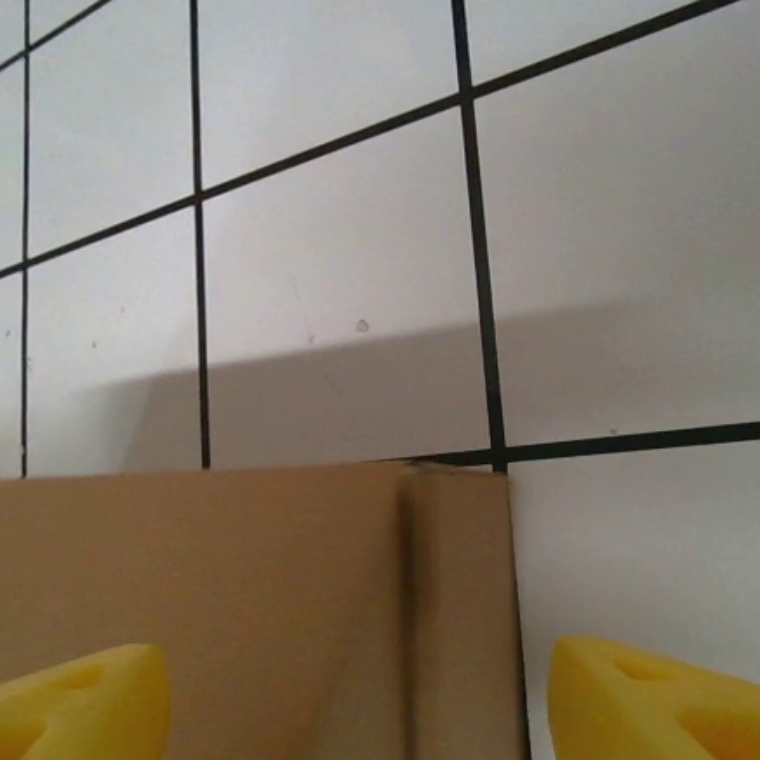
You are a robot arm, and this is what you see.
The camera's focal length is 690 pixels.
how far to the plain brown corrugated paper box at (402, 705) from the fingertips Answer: The plain brown corrugated paper box at (402, 705) is 3.5cm away.
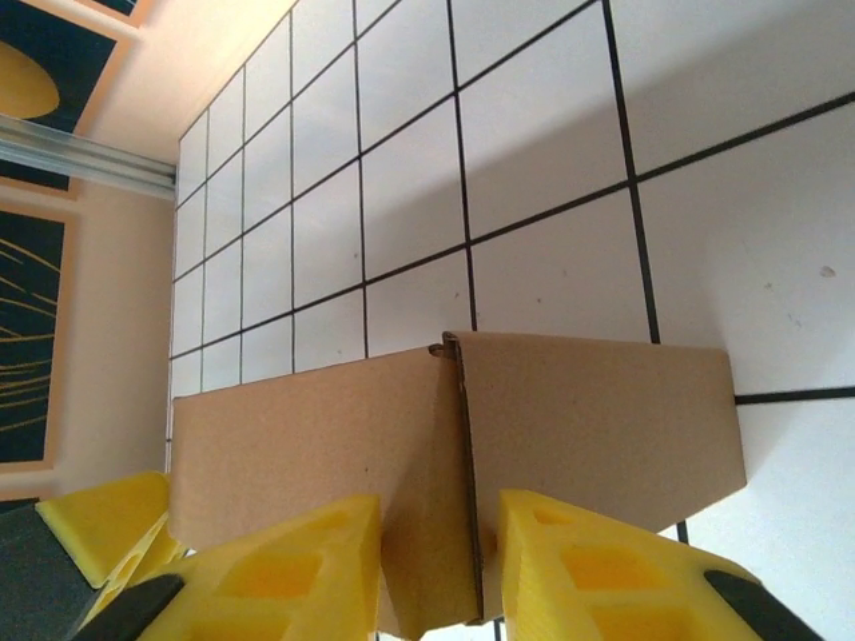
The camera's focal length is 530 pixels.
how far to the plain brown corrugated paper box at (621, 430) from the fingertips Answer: The plain brown corrugated paper box at (621, 430) is 6.5cm away.
